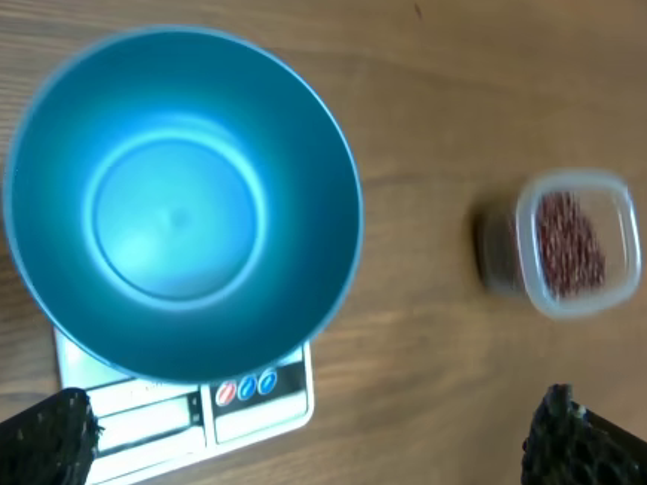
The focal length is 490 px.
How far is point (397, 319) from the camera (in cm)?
40.1
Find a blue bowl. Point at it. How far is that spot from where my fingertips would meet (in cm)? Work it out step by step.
Where the fingertips would meet: at (316, 416), depth ≈ 9.5 cm
Blue bowl: at (185, 219), depth ≈ 28.0 cm
Forward = object depth - fingertip depth = 28.0 - 9.5 = 18.5 cm
Right of the fingertips ≈ -7.8 cm
Down from the fingertips ≈ -4.9 cm
Total distance = sqrt(forward^2 + right^2 + down^2) = sqrt(18.5^2 + (-7.8)^2 + (-4.9)^2) = 20.7 cm
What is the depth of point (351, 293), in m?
0.380
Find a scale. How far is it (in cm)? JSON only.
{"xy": [174, 424], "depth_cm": 28.8}
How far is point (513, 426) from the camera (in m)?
0.458
